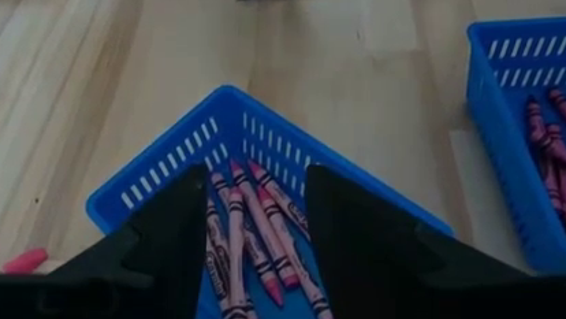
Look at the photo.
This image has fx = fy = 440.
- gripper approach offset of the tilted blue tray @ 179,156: 147 millimetres
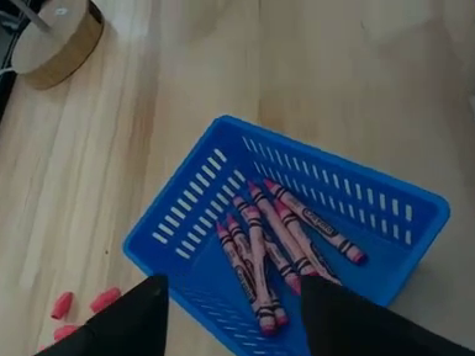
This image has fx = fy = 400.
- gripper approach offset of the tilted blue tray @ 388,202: 99 millimetres
